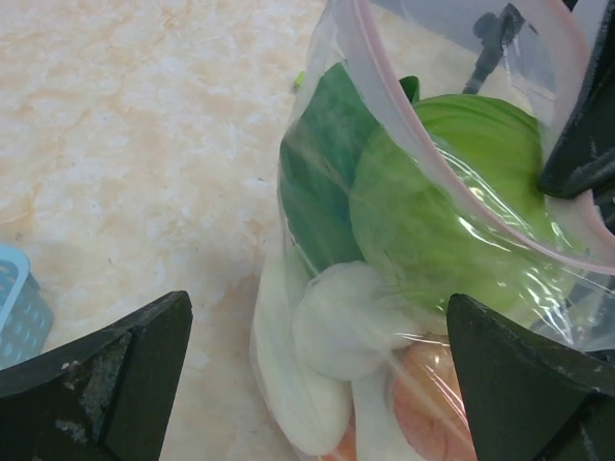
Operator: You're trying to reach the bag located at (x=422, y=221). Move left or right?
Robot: Easy: right.
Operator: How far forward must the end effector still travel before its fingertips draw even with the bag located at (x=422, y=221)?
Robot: Looks like 1.8 cm.
